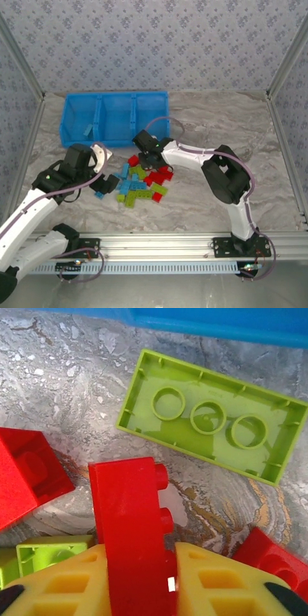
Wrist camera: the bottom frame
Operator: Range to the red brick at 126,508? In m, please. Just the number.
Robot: 0.079
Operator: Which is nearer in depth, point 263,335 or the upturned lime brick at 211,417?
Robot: point 263,335
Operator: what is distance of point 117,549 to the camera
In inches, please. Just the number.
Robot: 3.1
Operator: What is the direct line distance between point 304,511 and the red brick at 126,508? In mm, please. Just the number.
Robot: 76
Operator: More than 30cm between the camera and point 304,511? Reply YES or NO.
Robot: NO
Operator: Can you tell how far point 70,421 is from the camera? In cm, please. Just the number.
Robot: 11.1
